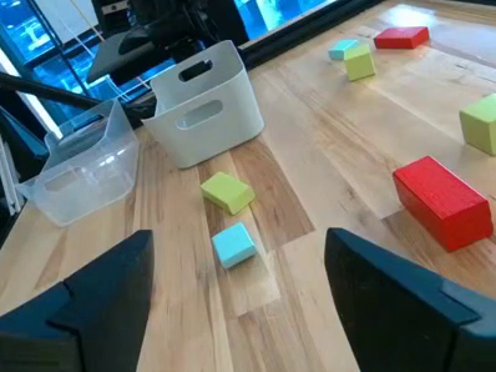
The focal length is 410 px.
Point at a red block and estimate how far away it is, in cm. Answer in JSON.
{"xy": [438, 197], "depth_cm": 25.7}
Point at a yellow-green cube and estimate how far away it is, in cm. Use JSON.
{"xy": [495, 119], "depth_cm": 28.9}
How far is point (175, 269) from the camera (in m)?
0.372
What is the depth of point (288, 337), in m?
0.266
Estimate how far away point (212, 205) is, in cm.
42.9
